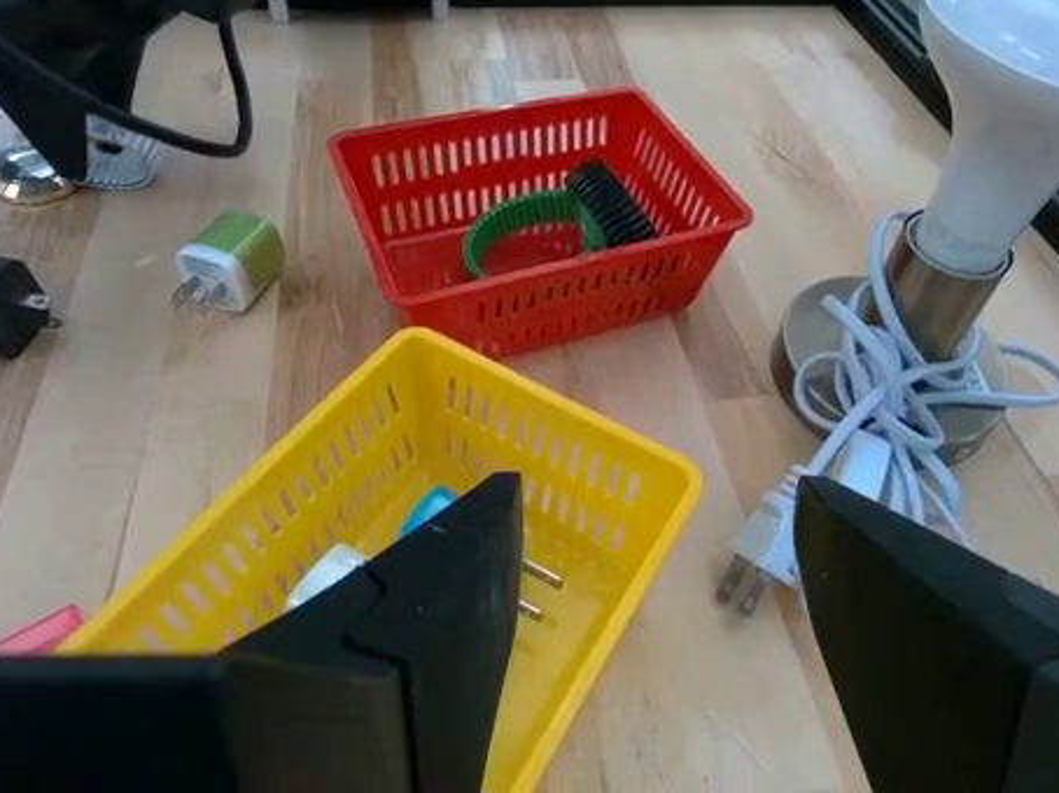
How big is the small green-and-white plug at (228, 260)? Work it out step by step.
Actual size ≈ 4.3 cm
Endpoints: (228, 213), (228, 311)
Size in pixels = 311 - 213 = 98 px
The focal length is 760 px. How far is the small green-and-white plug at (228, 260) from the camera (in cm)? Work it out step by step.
Distance from the camera = focal length * actual size / size in pixels = 760 * 4.3 / 98 = 33.3 cm
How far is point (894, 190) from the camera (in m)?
0.44
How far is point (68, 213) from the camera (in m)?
0.36
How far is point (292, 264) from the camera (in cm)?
35.5
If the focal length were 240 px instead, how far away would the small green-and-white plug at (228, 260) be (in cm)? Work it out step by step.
Distance from the camera = focal length * actual size / size in pixels = 240 * 4.3 / 98 = 10.5 cm
